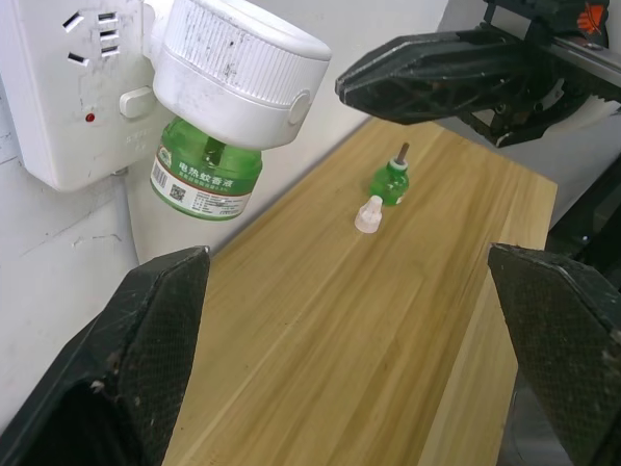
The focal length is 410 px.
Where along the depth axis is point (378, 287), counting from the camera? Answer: 39.9 centimeters.
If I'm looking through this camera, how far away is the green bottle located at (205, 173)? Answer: 17.2 centimeters.
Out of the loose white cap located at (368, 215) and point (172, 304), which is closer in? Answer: Point (172, 304).
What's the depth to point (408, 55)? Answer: 13.5 centimeters.
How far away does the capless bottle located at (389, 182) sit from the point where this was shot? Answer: 47.8 centimeters.
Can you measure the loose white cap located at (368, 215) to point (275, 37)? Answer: 31.9 centimeters.
